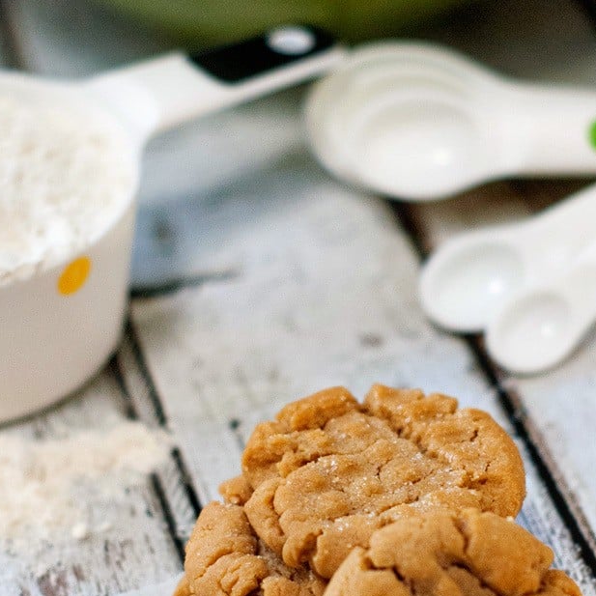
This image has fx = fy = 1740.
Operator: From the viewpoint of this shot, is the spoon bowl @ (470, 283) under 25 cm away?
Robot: no
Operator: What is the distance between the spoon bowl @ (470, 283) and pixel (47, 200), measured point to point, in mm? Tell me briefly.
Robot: As the crow flies, the spoon bowl @ (470, 283) to pixel (47, 200) is 112 mm.
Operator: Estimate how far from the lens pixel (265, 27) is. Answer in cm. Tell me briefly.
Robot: The estimated depth of pixel (265, 27) from the camera is 47.4 cm.
